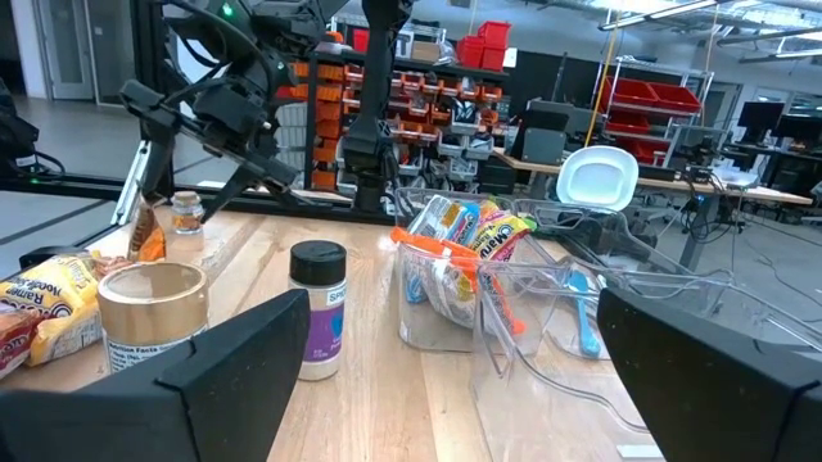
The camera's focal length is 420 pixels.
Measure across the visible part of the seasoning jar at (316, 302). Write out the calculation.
Physical size ~ 11.7 cm
Edges: (314, 380), (318, 242)
Size in pixels = sqrt((318 - 314)**2 + (380 - 242)**2) = 138 px
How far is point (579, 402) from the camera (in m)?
0.363
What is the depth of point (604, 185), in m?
2.240
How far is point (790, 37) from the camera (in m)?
4.512
